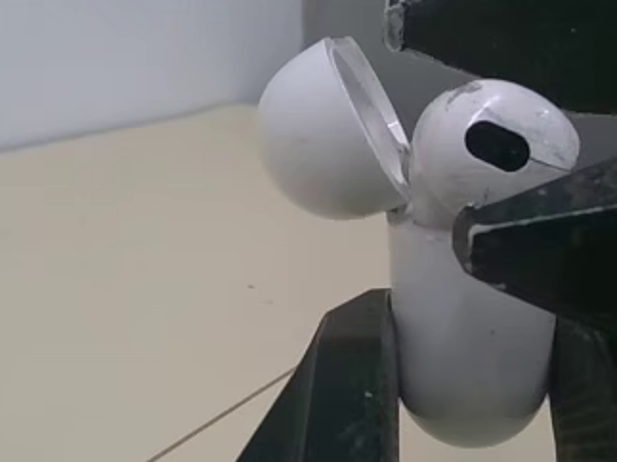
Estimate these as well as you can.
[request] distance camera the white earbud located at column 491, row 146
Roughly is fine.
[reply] Around 7 centimetres
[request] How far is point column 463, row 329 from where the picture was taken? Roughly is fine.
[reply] Around 8 centimetres
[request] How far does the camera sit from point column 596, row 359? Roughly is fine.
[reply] Around 7 centimetres
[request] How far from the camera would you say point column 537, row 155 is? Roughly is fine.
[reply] Around 7 centimetres
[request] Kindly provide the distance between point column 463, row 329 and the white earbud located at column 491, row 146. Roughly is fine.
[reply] Around 2 centimetres
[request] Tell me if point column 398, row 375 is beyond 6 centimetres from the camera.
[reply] Yes
